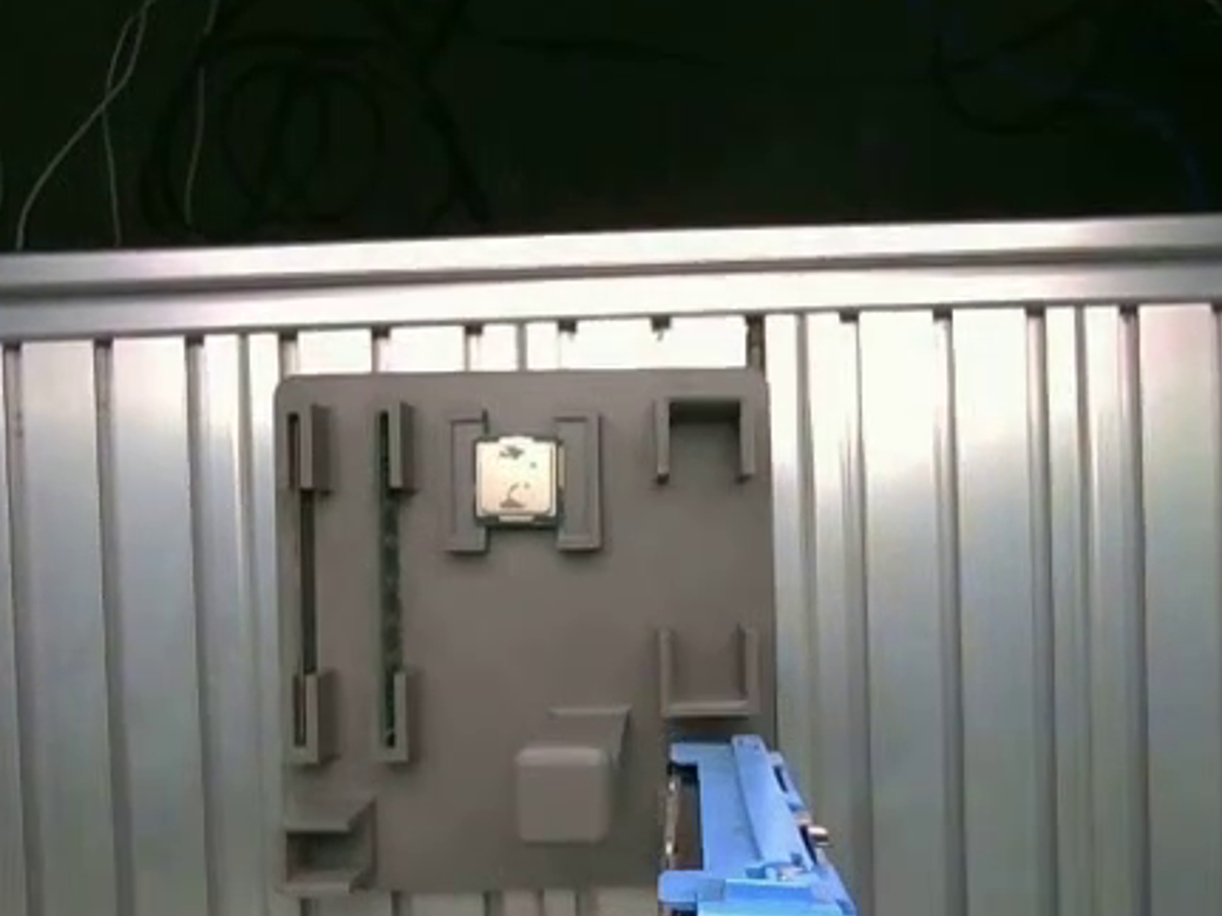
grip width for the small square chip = 34 mm
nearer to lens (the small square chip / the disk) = the disk
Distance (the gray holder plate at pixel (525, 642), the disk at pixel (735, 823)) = 294 mm
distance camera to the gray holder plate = 470 mm
